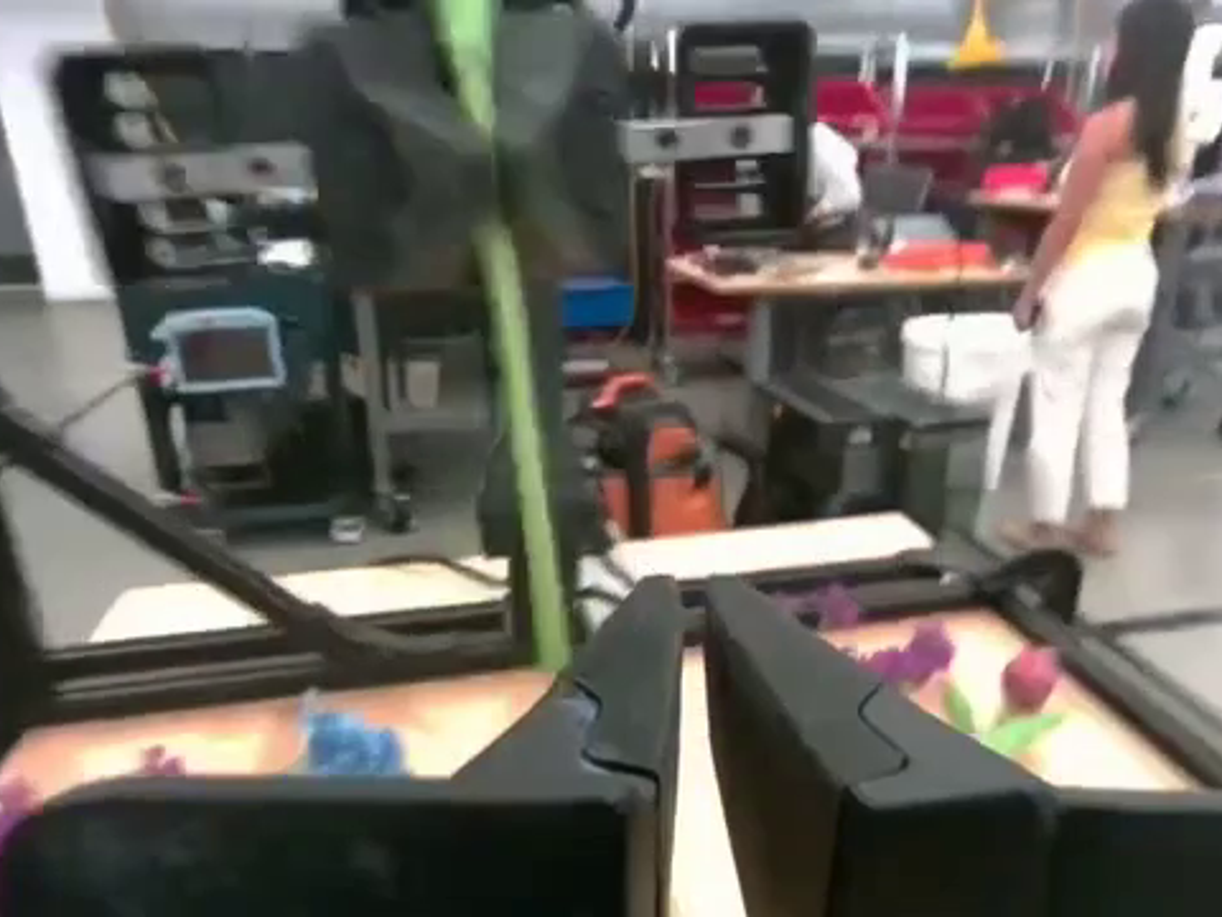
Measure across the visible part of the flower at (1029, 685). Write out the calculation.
Physical size ≈ 4.3 cm
Opposite edges: (1029, 648), (1029, 711)
Apparent size = 711 - 648 = 63 px
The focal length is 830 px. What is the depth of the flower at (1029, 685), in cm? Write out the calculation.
Depth = focal length * physical size / apparent size = 830 * 4.3 / 63 = 56.7 cm
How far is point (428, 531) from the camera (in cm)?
269.7
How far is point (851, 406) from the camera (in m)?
2.31
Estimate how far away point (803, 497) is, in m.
2.35
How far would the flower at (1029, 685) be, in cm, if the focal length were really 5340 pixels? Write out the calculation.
Depth = focal length * physical size / apparent size = 5340 * 4.3 / 63 = 364.5 cm
